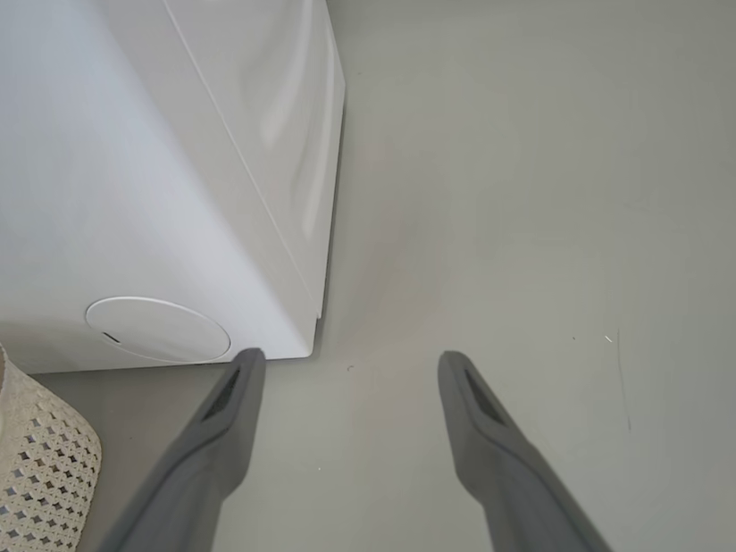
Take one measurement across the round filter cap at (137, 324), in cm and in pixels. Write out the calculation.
Physical span: about 10.6 cm
Opposite edges: (87, 311), (229, 348)
Span in pixels = sqrt((229 - 87)^2 + (348 - 311)^2) = 147 px
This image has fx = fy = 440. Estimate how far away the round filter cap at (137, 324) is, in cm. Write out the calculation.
Depth = focal length * physical span / span in pixels = 440 * 10.6 / 147 = 31.7 cm
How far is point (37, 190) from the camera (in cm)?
22.1
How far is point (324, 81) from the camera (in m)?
0.483
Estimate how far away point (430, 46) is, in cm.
63.9
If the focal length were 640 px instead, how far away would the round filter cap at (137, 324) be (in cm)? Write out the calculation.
Depth = focal length * physical span / span in pixels = 640 * 10.6 / 147 = 46.1 cm
